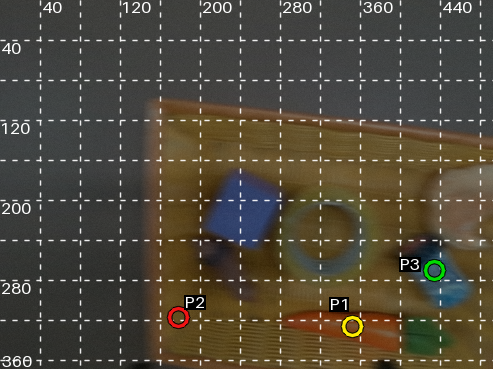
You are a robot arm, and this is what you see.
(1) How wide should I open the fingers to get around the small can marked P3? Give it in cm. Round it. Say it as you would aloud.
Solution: Four centimetres
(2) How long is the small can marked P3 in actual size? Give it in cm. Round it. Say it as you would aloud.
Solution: Nine centimetres
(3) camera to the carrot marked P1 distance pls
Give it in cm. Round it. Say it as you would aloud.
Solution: Forty-four centimetres
